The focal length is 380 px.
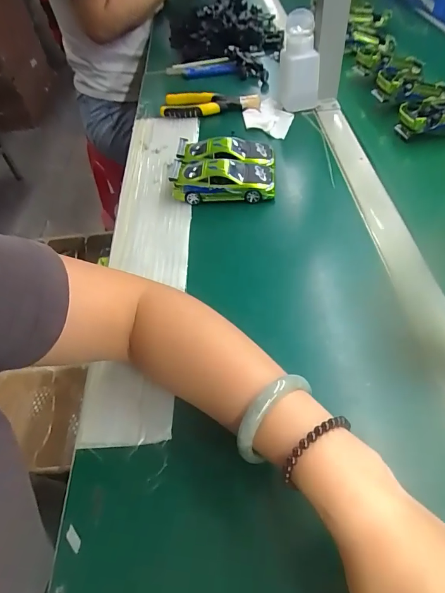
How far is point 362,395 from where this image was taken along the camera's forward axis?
31.4cm

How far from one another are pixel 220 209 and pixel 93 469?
0.326m

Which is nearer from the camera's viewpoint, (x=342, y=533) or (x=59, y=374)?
(x=342, y=533)

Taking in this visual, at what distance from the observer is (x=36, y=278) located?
0.797ft

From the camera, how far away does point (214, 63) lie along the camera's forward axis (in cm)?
75.3

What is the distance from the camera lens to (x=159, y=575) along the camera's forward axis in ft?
0.841

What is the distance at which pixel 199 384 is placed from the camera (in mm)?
279

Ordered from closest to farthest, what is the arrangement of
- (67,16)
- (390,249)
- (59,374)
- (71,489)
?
1. (71,489)
2. (390,249)
3. (59,374)
4. (67,16)

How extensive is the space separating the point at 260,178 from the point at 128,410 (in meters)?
0.310

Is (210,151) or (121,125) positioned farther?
(121,125)

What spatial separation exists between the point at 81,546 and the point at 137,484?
0.169ft

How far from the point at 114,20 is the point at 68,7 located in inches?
5.14

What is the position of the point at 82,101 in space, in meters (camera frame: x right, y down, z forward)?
(-0.397, -0.554, 1.088)

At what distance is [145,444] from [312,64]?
0.582 m

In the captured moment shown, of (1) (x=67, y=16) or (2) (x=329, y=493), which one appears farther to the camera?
(1) (x=67, y=16)

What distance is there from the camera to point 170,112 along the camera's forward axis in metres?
0.649

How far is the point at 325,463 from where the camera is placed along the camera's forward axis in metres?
0.209

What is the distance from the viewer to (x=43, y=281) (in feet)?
0.806

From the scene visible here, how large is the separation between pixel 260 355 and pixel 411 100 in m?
0.532

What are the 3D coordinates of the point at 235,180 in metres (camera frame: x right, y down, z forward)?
(0.016, -0.143, 0.470)

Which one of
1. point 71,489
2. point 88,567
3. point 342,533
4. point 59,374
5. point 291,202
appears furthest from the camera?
point 59,374

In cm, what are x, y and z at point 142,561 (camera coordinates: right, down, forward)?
(-5.4, 17.9, 26.1)

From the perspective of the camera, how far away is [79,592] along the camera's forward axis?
0.251 metres
